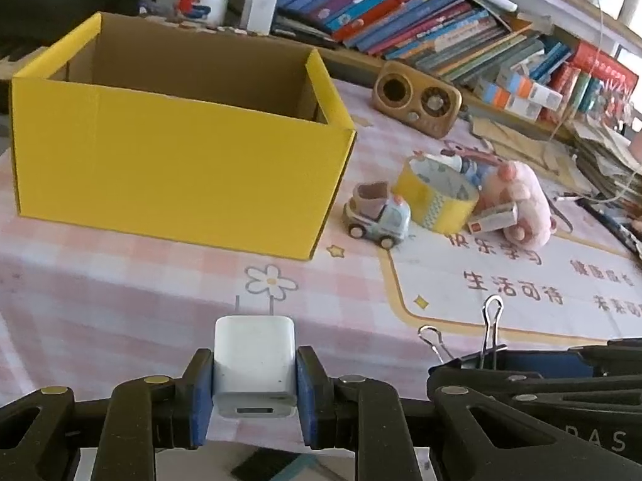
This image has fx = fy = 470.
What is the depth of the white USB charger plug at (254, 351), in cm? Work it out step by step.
Real size ≈ 3.2 cm
Edge pixels: (254, 315), (255, 418)
Size in pixels = √((255 − 254)² + (418 − 315)²) = 103 px
Distance = focal length × real size / size in pixels = 470 × 3.2 / 103 = 14.6 cm
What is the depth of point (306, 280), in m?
0.36
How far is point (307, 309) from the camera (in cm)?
33.6
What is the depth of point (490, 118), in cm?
84.8
